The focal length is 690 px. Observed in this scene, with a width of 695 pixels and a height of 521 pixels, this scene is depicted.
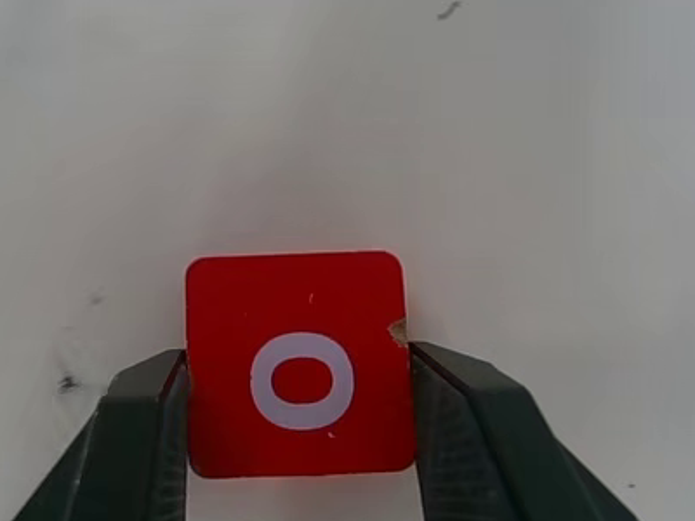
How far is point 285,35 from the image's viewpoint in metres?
0.123

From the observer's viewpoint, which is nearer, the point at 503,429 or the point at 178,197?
the point at 503,429

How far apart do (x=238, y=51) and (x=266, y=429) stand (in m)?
0.066

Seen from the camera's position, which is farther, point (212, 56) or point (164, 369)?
point (212, 56)

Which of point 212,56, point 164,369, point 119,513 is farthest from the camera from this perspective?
point 212,56

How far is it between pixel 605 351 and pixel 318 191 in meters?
0.053

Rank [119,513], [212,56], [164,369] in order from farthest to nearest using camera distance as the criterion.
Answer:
[212,56] → [164,369] → [119,513]

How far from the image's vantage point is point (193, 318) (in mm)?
97

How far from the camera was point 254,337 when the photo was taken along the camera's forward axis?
0.097m

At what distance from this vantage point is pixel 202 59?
0.394ft

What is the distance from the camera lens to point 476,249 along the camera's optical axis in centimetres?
11.8

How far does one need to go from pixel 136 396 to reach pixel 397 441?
0.126 feet

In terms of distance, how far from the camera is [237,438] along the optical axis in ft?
0.306

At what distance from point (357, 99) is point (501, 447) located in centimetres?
7.1

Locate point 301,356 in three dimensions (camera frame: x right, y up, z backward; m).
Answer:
(-0.007, -0.014, -0.096)

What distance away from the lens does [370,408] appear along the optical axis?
9.6cm

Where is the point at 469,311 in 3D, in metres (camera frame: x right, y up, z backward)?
(0.020, -0.009, -0.116)

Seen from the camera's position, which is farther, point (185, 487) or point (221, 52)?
point (221, 52)

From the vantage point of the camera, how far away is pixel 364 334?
98mm

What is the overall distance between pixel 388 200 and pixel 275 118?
0.024m

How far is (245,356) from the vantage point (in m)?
0.096

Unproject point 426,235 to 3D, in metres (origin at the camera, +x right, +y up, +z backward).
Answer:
(0.013, 0.004, -0.118)
